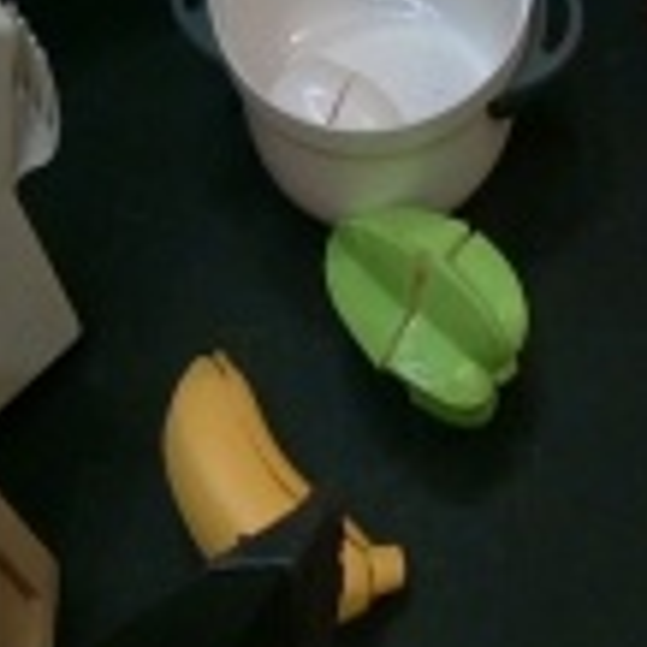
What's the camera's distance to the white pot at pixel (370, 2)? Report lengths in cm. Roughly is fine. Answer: The white pot at pixel (370, 2) sits about 40 cm away.
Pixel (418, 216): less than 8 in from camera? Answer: no
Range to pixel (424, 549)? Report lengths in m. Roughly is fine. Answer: Close to 0.31 m.
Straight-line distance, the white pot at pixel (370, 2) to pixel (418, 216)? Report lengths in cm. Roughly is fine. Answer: I get 10 cm.
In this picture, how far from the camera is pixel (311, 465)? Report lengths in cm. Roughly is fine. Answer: The camera is 33 cm from pixel (311, 465).
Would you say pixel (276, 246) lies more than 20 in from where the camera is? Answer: no
